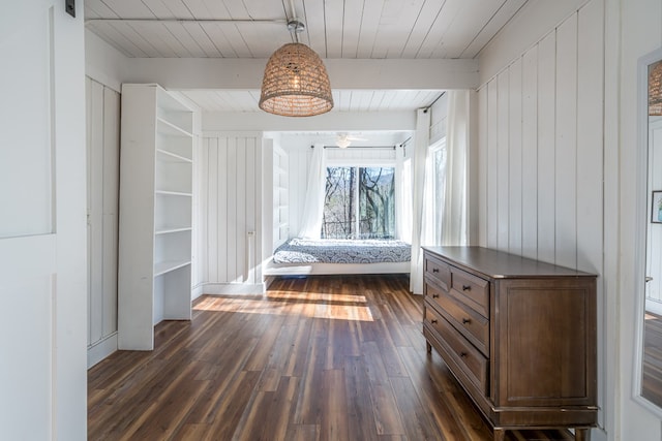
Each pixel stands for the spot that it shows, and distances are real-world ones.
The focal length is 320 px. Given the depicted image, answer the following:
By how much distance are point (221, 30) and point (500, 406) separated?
9.41 ft

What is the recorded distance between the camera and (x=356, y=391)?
6.62 feet

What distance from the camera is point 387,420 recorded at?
174 cm

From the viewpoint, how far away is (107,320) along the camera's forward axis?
2.59 m

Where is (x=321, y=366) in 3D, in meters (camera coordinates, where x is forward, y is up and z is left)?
(2.36, -1.07, 0.07)

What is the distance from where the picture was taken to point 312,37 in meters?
2.41

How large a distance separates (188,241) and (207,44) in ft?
6.03

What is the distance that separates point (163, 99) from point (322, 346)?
8.45 ft

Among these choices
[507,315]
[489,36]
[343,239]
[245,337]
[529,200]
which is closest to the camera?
[507,315]

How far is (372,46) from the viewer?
2.56 m

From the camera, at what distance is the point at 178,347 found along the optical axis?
2.71 metres

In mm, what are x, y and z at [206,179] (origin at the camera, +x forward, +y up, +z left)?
(4352, 561, 1690)

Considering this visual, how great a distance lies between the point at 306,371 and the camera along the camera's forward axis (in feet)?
7.50

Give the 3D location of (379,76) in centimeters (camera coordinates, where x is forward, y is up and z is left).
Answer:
(280, 125, -42)

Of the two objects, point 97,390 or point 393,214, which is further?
point 393,214

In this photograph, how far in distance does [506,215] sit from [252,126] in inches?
131

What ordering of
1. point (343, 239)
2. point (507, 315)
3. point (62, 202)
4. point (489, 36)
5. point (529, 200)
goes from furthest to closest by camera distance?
point (343, 239), point (489, 36), point (529, 200), point (507, 315), point (62, 202)

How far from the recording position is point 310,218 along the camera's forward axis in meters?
6.11

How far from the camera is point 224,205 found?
435 centimetres

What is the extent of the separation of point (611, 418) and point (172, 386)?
94.7 inches

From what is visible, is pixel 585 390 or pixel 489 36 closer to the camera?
pixel 585 390

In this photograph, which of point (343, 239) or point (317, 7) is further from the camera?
point (343, 239)

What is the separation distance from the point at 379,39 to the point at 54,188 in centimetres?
230
